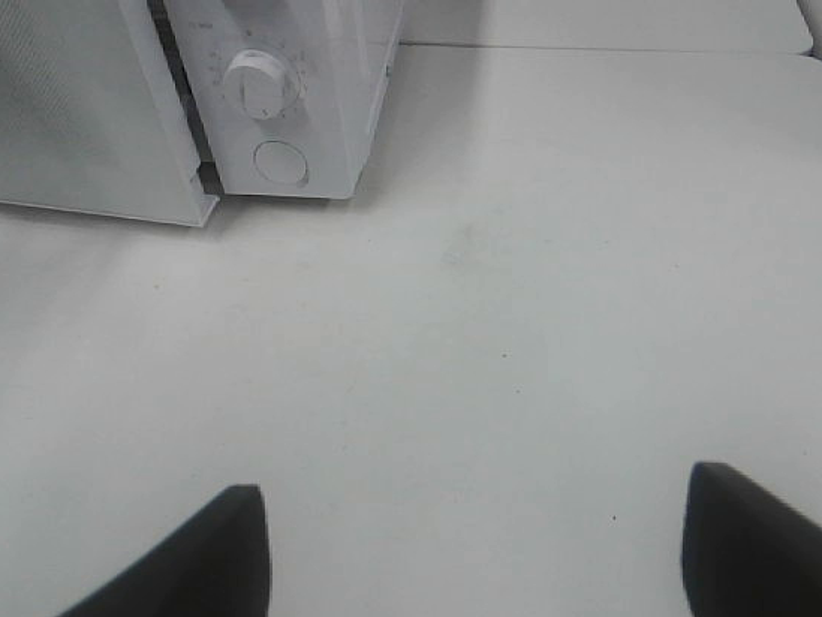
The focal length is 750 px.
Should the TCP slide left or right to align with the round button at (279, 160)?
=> left
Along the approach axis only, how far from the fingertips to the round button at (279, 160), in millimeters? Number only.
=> 404
